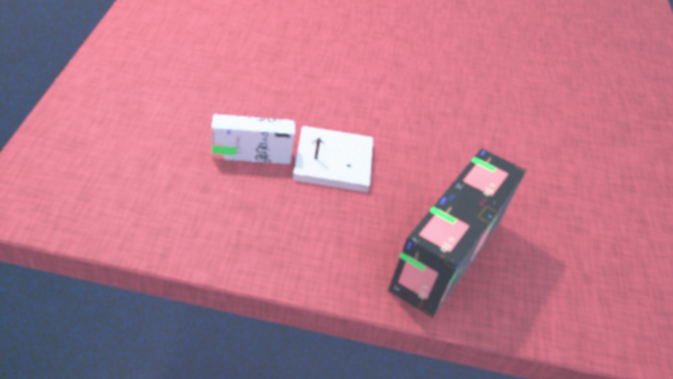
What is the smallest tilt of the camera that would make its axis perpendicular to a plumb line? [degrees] 44°.
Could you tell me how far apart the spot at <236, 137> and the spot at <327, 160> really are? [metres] 0.09 m.
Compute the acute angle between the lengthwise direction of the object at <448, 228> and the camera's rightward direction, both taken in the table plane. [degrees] 57°.
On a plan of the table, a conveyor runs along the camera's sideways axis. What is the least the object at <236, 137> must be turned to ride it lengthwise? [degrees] 3°.
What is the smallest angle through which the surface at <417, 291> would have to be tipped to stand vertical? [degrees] 0°.
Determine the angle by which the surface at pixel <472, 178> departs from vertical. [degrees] 90°.
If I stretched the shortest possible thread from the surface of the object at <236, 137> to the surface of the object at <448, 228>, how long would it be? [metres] 0.15 m.
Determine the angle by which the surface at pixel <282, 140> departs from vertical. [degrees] 0°.
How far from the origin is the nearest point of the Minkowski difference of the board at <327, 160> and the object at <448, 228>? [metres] 0.07 m.
